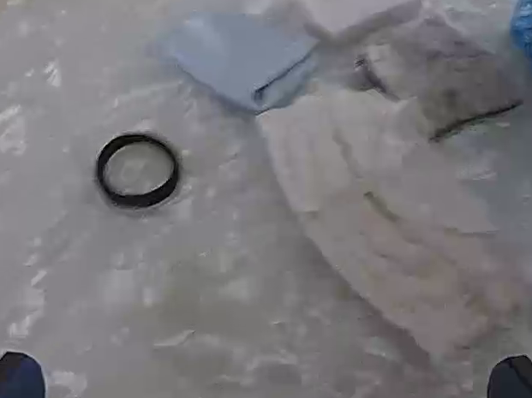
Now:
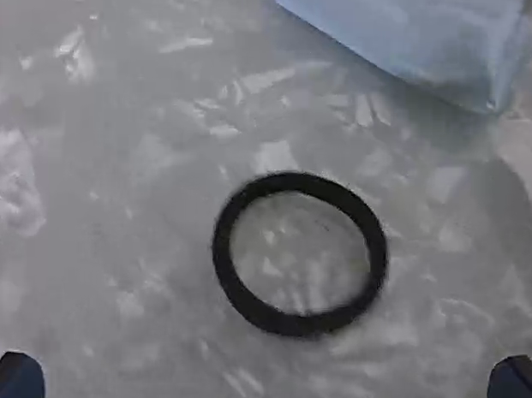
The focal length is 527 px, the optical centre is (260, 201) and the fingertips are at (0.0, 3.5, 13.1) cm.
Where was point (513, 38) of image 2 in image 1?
[294, 69]
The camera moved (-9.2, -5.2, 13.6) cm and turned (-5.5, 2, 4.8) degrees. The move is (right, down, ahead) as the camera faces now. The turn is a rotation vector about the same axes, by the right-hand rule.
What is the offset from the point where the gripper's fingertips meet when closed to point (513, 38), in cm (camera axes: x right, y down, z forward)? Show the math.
Match in image 1: (294, 69)
Lens distortion: too large to triangulate
Depth: about 17.5 cm
Right of the camera: about 9.5 cm
Down from the camera: about -6.2 cm
Offset = (right, down, depth) - fingertips = (9.5, -6.2, 17.5) - (0.0, 3.5, 13.1) = (9.5, -9.7, 4.4) cm
Would the fingertips close on that exact spot? no
